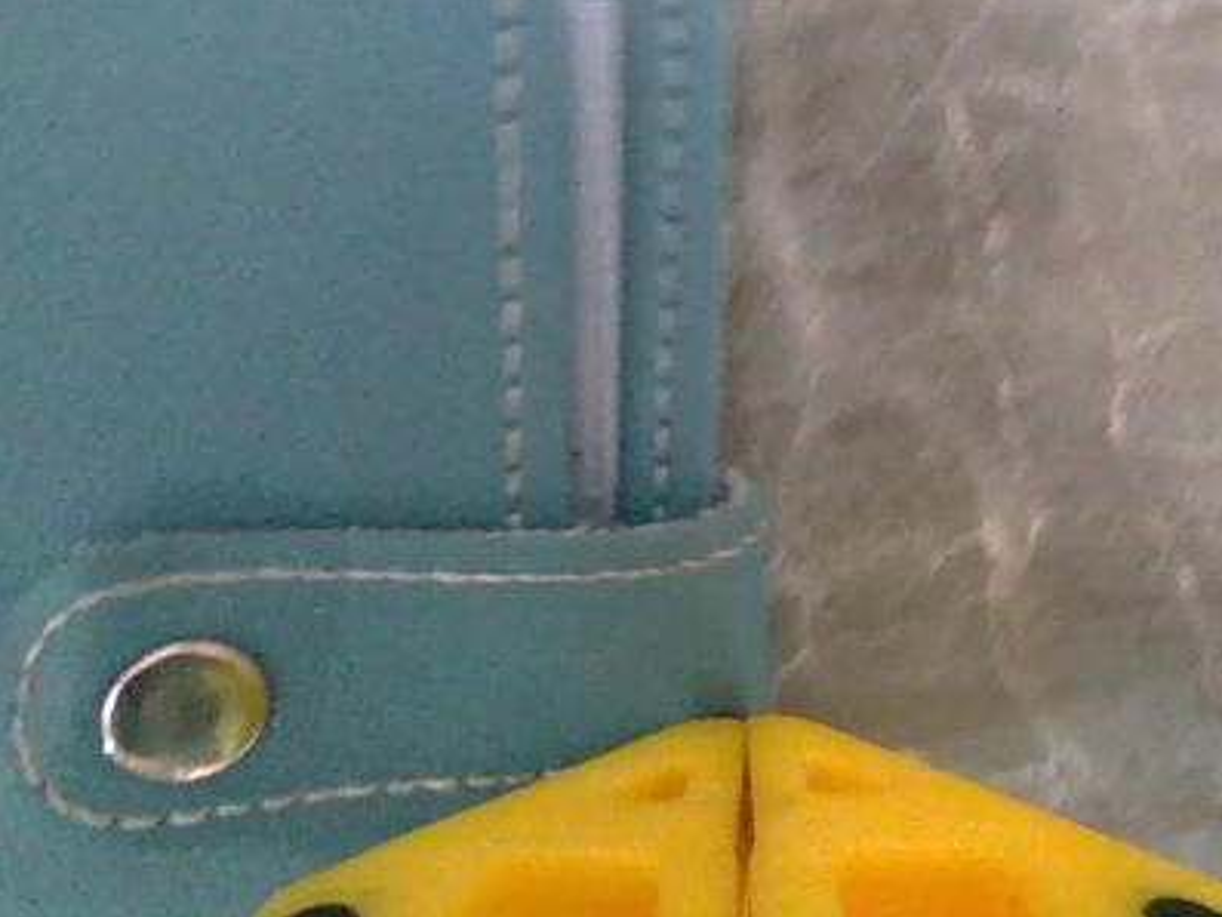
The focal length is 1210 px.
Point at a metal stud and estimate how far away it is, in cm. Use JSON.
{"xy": [183, 709], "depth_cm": 7.9}
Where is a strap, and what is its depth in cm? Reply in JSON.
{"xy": [457, 626], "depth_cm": 8.1}
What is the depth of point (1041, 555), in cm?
9.2
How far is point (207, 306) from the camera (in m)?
0.08
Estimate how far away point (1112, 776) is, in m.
0.10
